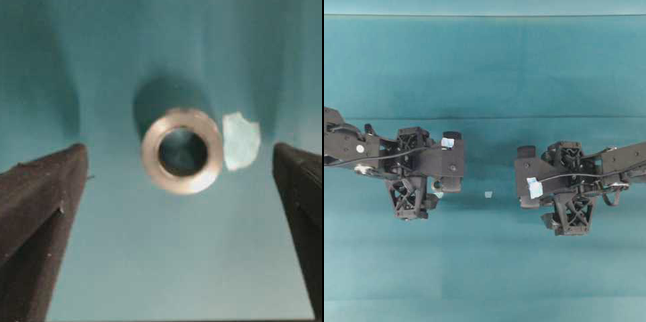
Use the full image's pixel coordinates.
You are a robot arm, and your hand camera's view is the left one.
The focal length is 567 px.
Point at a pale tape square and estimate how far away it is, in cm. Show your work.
Position in the image: (241, 141)
Endpoints: (240, 112), (243, 168)
Size in the image = √((243 − 240)² + (168 − 112)²) = 56 px
True size ≈ 1.8 cm
Depth = focal length × true size / size in the image = 567 × 1.8 / 56 = 18.2 cm
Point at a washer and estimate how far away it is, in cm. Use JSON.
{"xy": [182, 150], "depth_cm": 17.9}
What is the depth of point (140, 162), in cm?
18.2
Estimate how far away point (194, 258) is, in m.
0.189
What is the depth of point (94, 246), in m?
0.188
